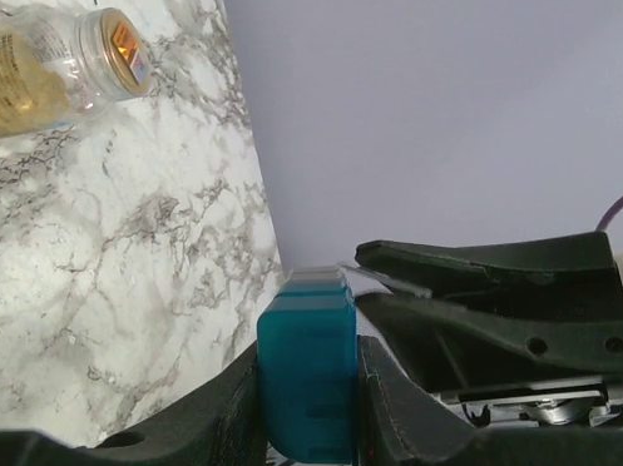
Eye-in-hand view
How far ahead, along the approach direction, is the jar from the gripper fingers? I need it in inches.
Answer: About 5.2 in.
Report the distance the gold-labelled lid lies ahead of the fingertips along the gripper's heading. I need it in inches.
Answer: About 5.9 in.
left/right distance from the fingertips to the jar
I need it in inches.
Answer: 4.8 in to the left.
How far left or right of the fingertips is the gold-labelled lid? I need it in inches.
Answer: 3.6 in to the left.
